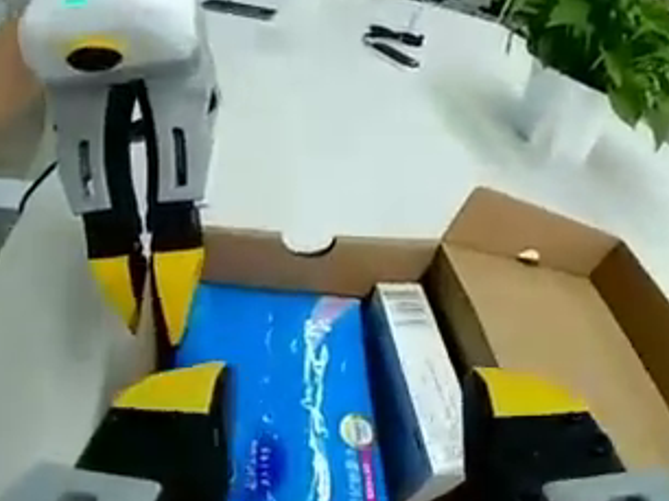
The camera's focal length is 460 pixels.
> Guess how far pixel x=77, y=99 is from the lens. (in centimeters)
Close to 18 cm.
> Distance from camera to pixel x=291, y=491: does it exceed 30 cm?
No
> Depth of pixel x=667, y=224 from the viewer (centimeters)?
57 cm, roughly.
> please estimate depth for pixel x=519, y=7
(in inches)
Roughly 23 in from the viewpoint.
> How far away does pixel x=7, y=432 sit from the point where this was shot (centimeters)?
Depth: 20 cm.
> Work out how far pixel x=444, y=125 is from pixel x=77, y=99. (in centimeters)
About 54 cm apart.
